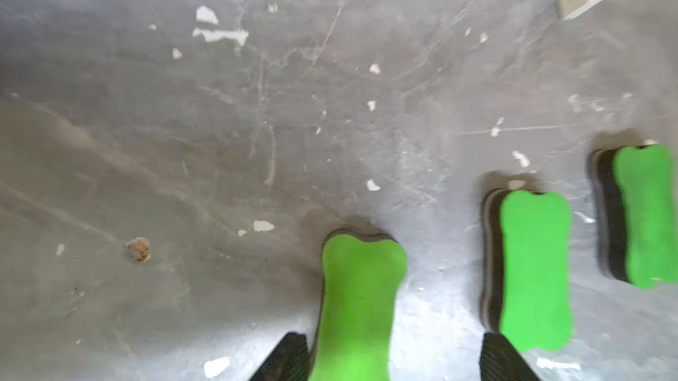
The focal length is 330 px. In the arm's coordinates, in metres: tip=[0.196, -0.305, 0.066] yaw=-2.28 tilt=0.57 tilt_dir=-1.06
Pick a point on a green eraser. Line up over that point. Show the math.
Green eraser: pixel (365, 263)
Spot straight below the gripper: (365, 299)
Offset right in the picture ≈ 0.000 m
Offset up in the picture ≈ 0.014 m
Picture right, in the arm's axes = (cos(yaw), sin(yaw)) = (cos(-2.28), sin(-2.28)) = (-0.651, -0.759)
Picture up, in the arm's axes = (-sin(yaw), cos(yaw)) = (0.759, -0.651)
Move = offset right × picture right + offset up × picture up = 0.000 × (-0.651, -0.759) + 0.014 × (0.759, -0.651) = (0.011, -0.009) m
Target = tip + move = (0.196, -0.305) + (0.011, -0.009) = (0.207, -0.314) m
Distance to move = √(0.011² + (-0.009)²) = 0.014 m
Lined up to begin with (within 0.02 m)? 0.014 < 0.02, so yes
